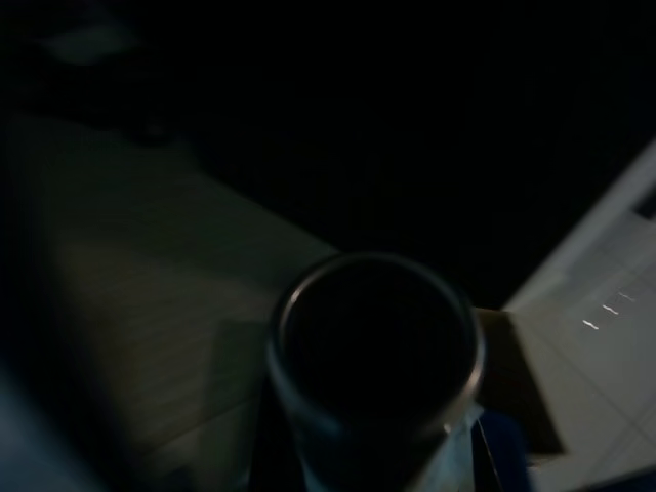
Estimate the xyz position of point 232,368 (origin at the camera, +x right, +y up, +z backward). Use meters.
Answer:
(-0.192, -0.245, -0.827)

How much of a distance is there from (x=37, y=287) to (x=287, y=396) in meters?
0.951

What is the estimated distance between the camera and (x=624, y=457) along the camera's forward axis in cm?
83.4

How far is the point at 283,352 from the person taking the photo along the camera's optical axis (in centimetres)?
7.5

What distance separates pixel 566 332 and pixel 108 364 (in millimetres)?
1024

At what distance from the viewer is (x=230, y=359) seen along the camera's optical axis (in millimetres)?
836

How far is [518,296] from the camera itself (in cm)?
83.3

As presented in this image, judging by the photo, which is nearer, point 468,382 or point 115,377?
point 468,382

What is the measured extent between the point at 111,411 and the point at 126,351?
0.381 feet

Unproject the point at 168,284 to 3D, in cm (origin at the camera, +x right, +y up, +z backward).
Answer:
(-34.7, -8.3, -89.9)

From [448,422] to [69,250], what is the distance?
100.7 centimetres

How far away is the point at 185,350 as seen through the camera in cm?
82.8

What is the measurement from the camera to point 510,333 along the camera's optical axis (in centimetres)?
81.5

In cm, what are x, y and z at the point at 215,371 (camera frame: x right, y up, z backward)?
(-22.2, -24.9, -81.7)

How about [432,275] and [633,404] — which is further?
[633,404]

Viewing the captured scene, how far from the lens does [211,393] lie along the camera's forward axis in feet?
2.610

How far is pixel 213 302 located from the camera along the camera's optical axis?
89.4 centimetres

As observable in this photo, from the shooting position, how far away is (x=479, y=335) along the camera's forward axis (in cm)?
7.9

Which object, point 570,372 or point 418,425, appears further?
point 570,372

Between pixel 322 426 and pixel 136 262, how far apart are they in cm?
94.2

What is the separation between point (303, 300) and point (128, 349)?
0.837 meters
